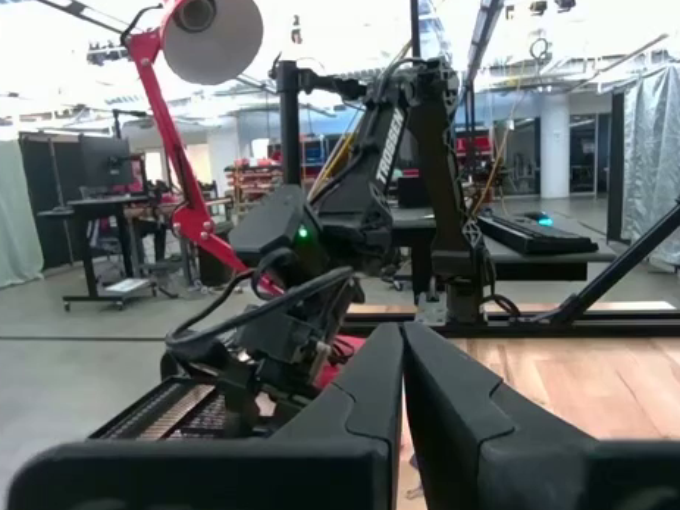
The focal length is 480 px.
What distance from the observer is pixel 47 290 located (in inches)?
153.77

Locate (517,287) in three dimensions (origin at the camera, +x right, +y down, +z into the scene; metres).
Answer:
(0.386, 0.070, 1.017)

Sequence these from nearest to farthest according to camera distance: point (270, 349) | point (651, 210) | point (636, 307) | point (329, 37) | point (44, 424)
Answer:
point (270, 349) → point (636, 307) → point (44, 424) → point (651, 210) → point (329, 37)

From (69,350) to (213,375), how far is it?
2.716 m

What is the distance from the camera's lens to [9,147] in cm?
407.1

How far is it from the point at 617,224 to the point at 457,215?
155.97 inches

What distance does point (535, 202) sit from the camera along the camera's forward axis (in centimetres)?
412.4

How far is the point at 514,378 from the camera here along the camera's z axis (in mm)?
595

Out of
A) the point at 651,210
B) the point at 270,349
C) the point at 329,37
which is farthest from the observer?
the point at 329,37

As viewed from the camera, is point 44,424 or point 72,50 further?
point 72,50

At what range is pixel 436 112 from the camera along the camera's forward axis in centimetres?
59.4

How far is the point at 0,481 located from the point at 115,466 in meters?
2.110

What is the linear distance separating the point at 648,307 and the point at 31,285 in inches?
178.06

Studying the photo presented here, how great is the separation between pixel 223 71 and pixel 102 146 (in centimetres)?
398.3

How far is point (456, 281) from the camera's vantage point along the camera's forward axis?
2.431 ft

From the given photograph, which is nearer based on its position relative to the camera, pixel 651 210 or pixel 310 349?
pixel 310 349

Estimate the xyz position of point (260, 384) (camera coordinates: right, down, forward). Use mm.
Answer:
(-61, 100, 370)

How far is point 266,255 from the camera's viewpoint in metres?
0.360

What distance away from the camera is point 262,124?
14.043ft

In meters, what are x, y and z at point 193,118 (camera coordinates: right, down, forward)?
(-1.316, -1.227, 4.328)

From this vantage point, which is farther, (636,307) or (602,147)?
(602,147)

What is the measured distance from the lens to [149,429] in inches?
18.70

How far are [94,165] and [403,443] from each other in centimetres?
428.4
